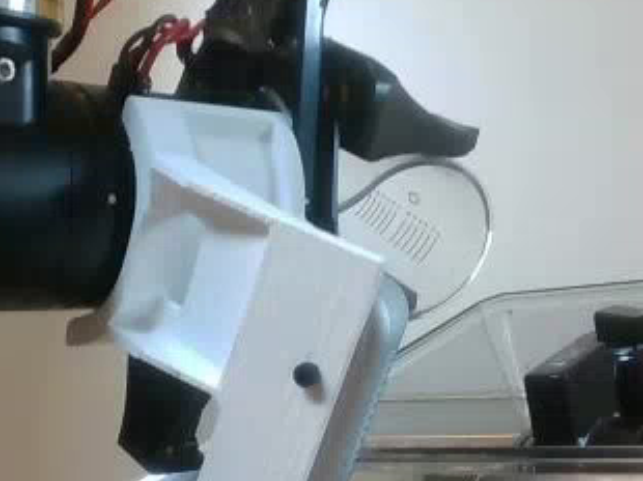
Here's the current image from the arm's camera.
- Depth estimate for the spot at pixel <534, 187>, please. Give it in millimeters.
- 1134 mm
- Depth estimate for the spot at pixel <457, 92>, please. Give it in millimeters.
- 1154 mm
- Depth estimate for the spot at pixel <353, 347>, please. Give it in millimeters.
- 266 mm
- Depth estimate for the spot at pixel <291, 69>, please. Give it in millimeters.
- 333 mm
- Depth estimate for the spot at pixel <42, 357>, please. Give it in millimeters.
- 1509 mm
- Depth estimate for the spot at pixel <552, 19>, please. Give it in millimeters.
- 1099 mm
